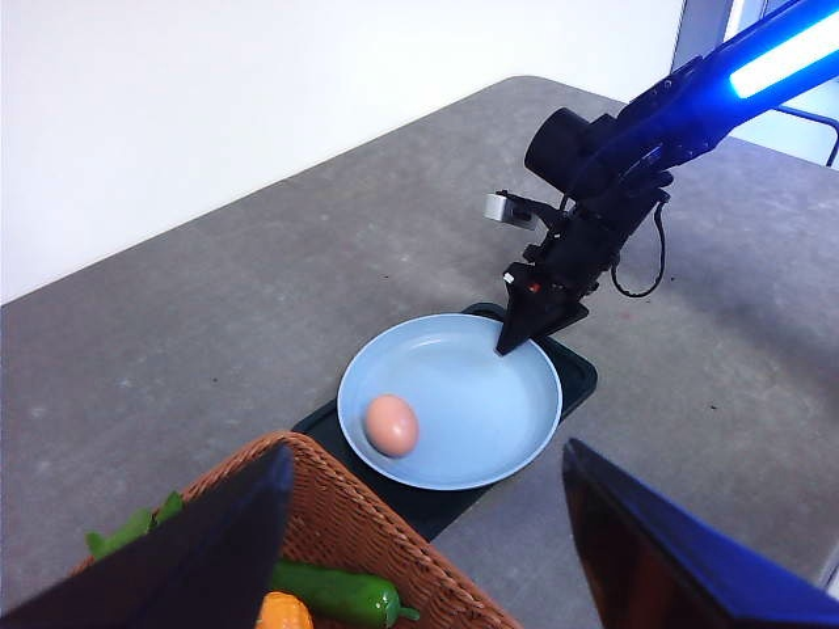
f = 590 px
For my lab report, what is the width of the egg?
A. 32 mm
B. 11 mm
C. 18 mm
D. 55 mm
D
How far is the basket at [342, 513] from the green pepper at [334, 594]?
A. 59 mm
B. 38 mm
A
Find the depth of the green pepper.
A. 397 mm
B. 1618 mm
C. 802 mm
A
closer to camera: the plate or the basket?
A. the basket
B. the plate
A
